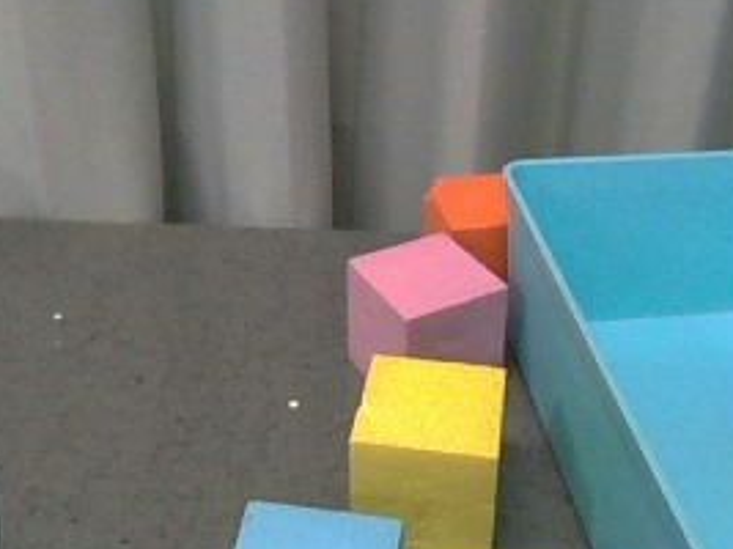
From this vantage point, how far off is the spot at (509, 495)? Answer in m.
0.505 metres
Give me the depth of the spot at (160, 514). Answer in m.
0.492 metres
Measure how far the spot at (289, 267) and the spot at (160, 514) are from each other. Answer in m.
0.217 metres
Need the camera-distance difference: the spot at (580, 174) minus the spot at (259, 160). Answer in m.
-0.136 metres
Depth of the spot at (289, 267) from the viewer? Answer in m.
0.672 metres
